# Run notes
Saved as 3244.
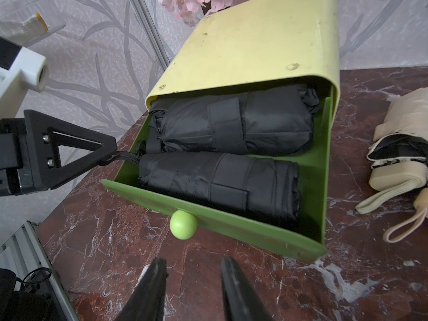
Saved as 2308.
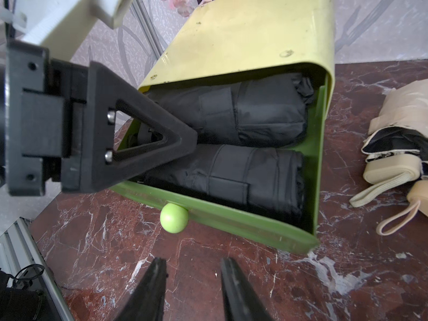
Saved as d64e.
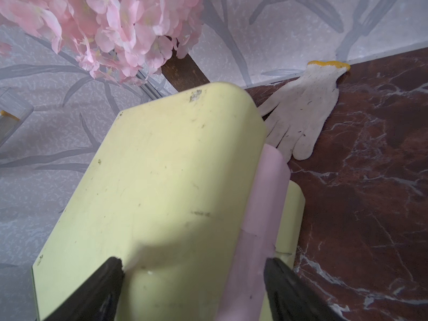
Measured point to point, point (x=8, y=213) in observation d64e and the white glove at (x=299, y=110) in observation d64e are 76 centimeters apart.
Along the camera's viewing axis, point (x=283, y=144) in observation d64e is 35 centimeters out.
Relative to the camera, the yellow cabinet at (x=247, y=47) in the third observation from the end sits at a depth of 20 centimeters.
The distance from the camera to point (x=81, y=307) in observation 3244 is 30 centimeters.
